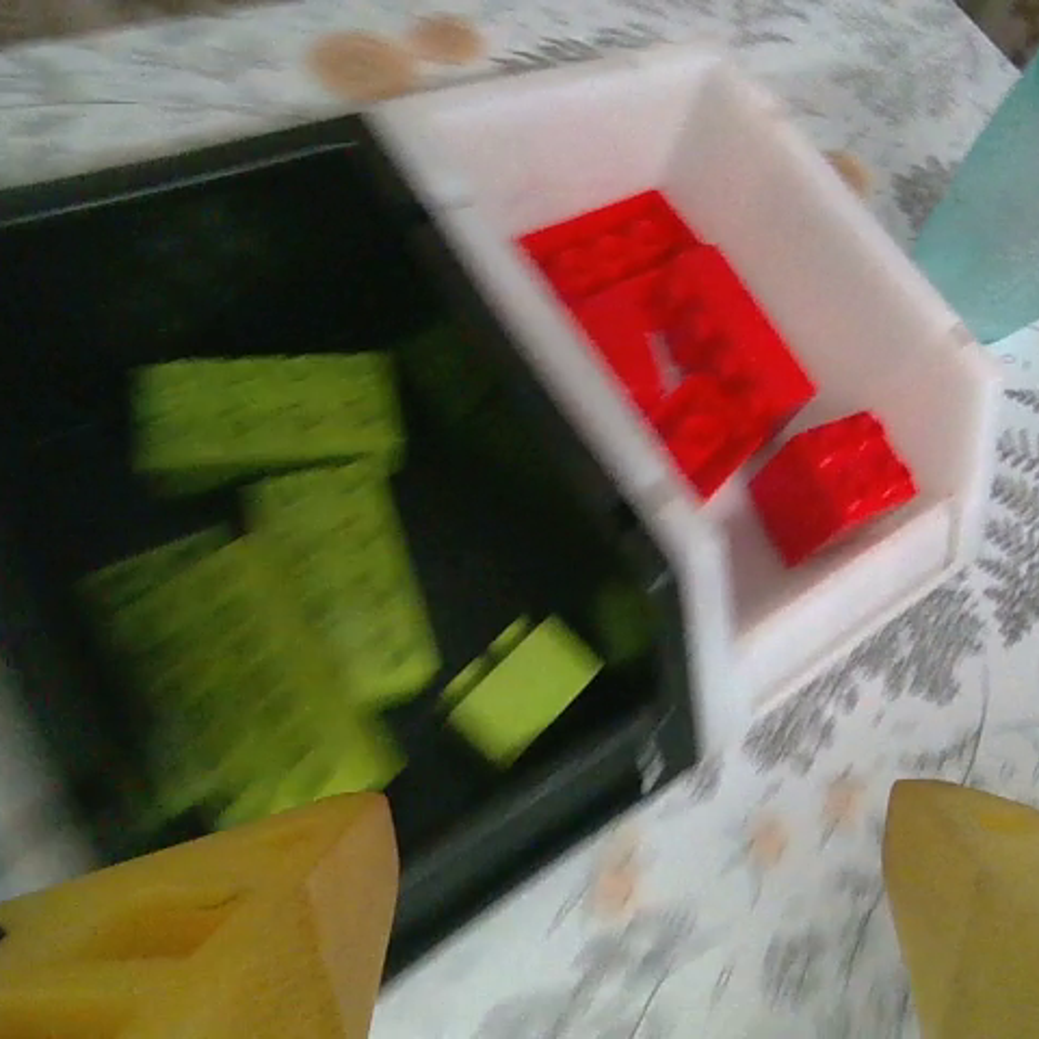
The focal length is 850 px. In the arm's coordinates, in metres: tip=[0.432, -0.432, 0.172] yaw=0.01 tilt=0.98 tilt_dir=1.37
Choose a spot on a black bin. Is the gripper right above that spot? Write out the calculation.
Black bin: at (55, 239)
Spot straight below the gripper: (495, 902)
Gap right in the image ≈ -0.110 m
Gap up in the image ≈ 0.125 m
Image right, in the arm's axes = (cos(yaw), sin(yaw)) = (cos(0.01), sin(0.01)) = (1.000, 0.010)
Image up, in the arm's axes = (-sin(yaw), cos(yaw)) = (-0.010, 1.000)
Move = gap right * image right + gap up * image up = -0.110 * (1.000, 0.010) + 0.125 * (-0.010, 1.000) = (-0.111, 0.124) m
Goal = tip + move = (0.432, -0.432) + (-0.111, 0.124) = (0.321, -0.308) m
Length of the move = sqrt((-0.111)^2 + 0.124^2) = 0.166 m
Lined up (within 0.02 m)? 0.166 >= 0.02, so no
